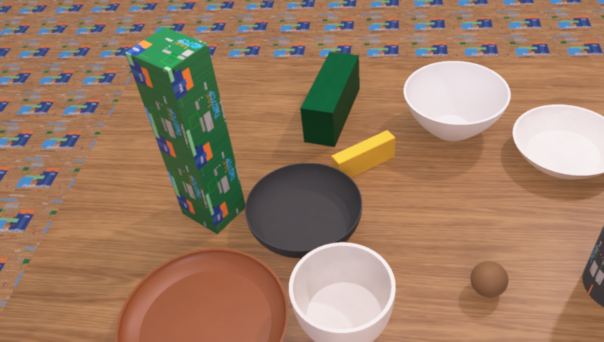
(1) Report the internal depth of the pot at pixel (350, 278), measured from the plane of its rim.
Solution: 5.7 centimetres
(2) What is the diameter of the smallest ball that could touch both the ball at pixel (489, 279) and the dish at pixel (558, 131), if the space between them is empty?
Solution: 16.6 centimetres
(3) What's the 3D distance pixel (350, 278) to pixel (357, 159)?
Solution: 17.8 centimetres
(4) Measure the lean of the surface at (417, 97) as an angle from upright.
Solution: 32°
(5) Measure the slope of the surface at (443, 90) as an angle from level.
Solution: 55°
